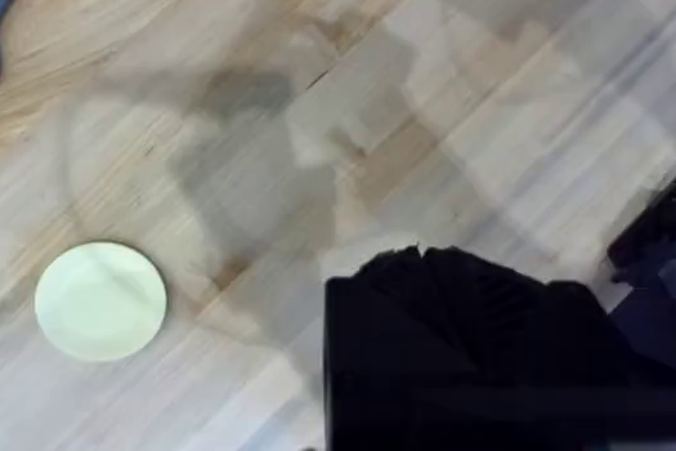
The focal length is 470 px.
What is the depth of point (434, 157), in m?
0.503
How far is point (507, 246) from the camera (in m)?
0.537
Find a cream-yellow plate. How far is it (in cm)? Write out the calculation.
Pixel: (102, 290)
Opposite edges: (100, 242), (100, 360)
Size in pixels = 360 − 242 = 118 px
Real size ≈ 11.5 cm
Distance from the camera = focal length × real size ÷ size in pixels = 470 × 11.5 ÷ 118 = 45.8 cm
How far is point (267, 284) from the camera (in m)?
0.481
